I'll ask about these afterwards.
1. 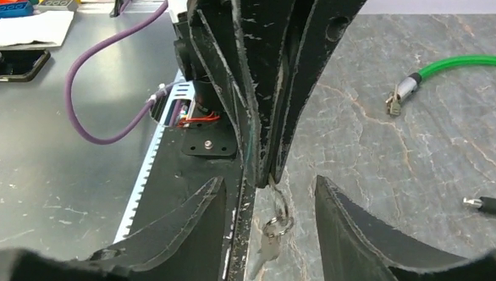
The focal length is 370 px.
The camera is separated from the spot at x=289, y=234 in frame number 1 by 0.39 m.
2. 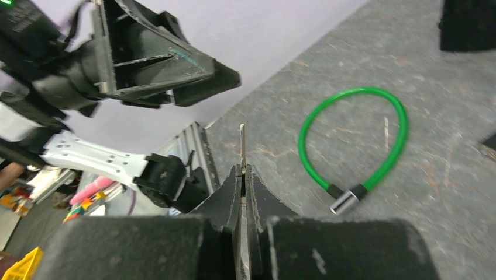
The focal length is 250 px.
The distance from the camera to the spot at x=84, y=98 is 0.25 m.
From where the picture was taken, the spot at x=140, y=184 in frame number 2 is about 0.44 m away.
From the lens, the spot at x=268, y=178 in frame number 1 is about 0.16 m away.
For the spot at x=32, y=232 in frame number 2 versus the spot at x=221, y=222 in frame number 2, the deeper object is the spot at x=32, y=232 in frame number 2.
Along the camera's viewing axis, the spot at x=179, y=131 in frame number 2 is 0.80 m out.
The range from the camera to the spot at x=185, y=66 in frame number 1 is 0.42 m.
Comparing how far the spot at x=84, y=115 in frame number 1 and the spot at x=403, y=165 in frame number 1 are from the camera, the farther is the spot at x=84, y=115 in frame number 1.
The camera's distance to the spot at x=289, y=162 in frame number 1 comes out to 0.45 m.
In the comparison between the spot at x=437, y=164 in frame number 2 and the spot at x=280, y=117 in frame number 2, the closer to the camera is the spot at x=437, y=164 in frame number 2.
